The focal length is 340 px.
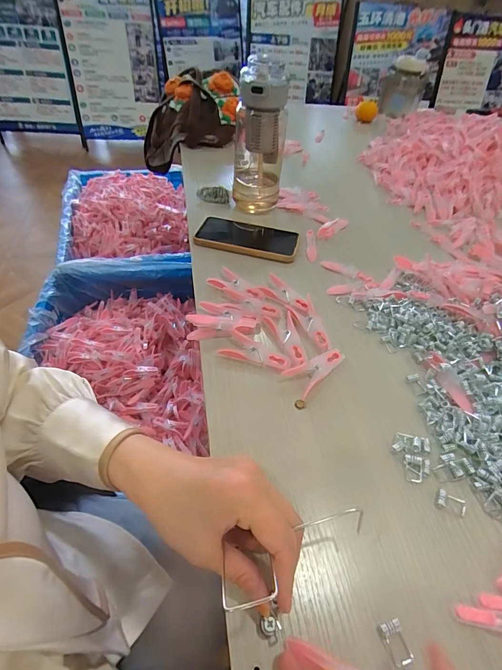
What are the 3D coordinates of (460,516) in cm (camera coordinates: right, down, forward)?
(17.5, 15.1, 28.7)

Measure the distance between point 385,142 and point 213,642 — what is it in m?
0.985

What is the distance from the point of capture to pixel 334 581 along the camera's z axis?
0.252 metres

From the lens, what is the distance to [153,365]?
33.38 inches

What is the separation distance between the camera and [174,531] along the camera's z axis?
23.8 cm

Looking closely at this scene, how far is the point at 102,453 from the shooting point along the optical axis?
0.876 feet

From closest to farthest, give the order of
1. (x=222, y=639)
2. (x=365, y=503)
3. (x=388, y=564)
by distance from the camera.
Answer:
(x=388, y=564), (x=365, y=503), (x=222, y=639)

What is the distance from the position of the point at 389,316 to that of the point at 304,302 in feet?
0.354

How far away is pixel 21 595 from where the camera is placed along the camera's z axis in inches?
7.64

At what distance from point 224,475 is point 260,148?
481 millimetres

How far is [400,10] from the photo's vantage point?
1.853 meters

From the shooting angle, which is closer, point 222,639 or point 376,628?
point 376,628

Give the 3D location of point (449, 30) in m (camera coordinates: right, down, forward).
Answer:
(1.150, -1.762, 1.995)

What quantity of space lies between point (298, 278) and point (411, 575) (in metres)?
0.356

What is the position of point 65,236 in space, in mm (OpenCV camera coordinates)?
(-602, -320, 1119)

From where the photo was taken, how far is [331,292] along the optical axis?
46.6cm

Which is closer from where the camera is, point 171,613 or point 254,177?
point 171,613

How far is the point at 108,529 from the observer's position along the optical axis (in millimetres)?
408

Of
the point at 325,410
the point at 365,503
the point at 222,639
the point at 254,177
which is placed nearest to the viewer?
the point at 365,503

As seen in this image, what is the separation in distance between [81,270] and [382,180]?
0.818m

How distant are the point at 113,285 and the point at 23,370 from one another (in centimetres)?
74.9

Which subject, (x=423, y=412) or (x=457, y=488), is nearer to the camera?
(x=457, y=488)

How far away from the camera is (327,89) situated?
214.2 cm
